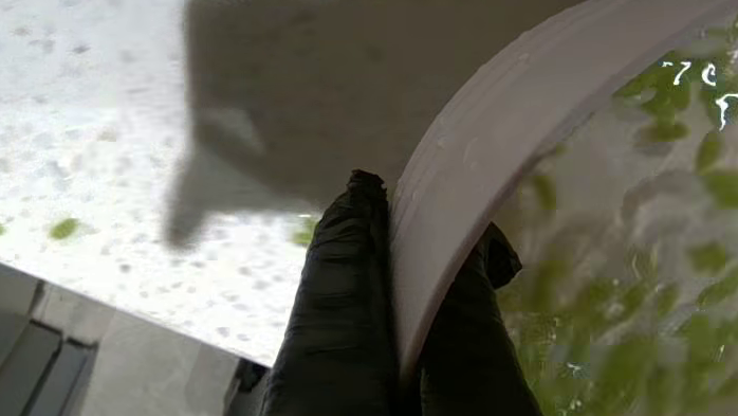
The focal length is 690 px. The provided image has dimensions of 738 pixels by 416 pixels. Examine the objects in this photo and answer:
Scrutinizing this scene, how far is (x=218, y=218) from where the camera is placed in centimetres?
18.7

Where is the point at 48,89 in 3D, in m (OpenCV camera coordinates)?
(-0.078, -0.029, 0.164)

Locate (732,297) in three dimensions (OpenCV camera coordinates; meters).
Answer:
(0.083, 0.021, 0.162)

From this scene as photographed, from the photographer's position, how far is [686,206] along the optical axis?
0.156 meters

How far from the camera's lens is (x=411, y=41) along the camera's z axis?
0.569 feet

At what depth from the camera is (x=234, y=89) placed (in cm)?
17.2

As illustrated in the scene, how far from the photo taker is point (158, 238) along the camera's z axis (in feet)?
0.614

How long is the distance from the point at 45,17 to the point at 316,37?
6.3 cm

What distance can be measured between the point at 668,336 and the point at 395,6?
0.329 feet

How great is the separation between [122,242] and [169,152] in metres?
0.031

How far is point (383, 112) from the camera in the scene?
0.180 metres

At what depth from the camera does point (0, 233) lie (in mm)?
179

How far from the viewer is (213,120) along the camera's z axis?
17.5cm

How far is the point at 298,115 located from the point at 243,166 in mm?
20

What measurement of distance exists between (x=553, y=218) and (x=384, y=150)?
5.1 cm

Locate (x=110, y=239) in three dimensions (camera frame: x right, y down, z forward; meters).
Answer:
(-0.072, 0.008, 0.185)

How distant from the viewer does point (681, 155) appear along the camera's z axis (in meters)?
0.152
